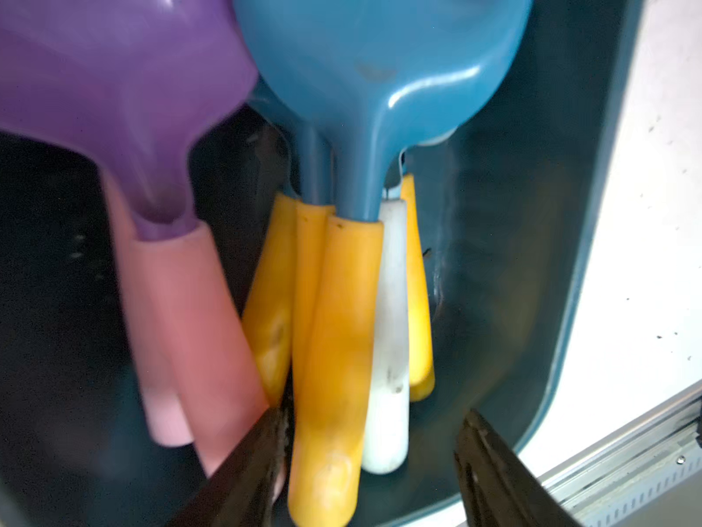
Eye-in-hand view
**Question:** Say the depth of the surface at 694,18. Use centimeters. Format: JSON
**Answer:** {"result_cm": 13.8}

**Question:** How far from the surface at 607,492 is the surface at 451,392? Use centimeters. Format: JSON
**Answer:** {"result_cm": 28.2}

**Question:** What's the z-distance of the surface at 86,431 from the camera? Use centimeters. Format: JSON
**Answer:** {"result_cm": 9.3}

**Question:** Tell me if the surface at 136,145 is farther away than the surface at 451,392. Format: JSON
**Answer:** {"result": false}

